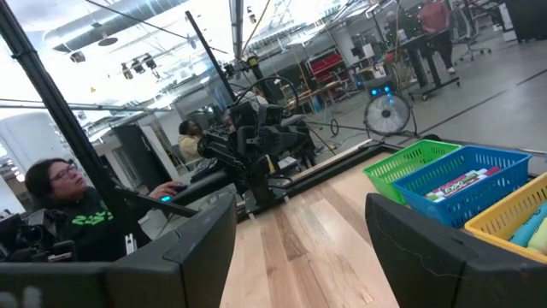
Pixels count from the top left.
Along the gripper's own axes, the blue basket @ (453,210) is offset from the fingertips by 230 mm right, 145 mm down and 227 mm forward.
